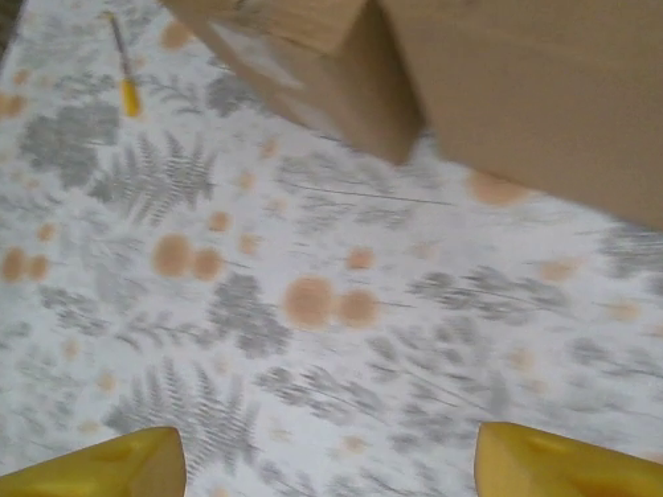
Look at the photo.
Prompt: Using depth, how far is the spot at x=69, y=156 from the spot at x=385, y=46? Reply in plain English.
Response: Estimated: 417 millimeters.

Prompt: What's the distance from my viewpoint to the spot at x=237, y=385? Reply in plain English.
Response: The camera is 418 millimeters from the spot at x=237, y=385.

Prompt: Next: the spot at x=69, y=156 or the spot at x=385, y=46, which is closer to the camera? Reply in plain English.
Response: That would be the spot at x=385, y=46.

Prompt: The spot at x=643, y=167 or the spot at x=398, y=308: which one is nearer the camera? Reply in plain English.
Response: The spot at x=643, y=167.

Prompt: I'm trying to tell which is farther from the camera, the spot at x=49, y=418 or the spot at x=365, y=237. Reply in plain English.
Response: I think the spot at x=49, y=418.

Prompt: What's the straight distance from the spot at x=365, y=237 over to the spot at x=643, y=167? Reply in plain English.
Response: Around 198 millimeters, point to point.

